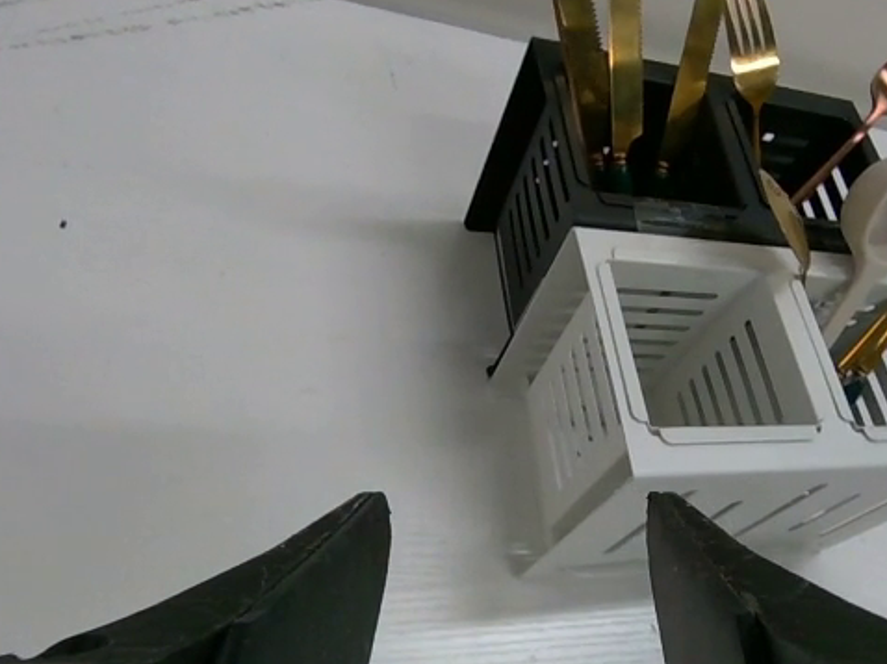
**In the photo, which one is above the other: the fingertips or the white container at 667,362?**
the white container at 667,362

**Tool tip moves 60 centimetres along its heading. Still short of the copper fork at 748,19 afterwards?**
no

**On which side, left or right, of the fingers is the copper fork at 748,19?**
right

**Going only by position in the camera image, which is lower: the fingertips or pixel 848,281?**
the fingertips

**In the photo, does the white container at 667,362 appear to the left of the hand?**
no

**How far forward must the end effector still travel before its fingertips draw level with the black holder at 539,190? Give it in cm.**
approx. 22.7 centimetres

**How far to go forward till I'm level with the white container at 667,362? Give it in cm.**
approx. 17.3 centimetres

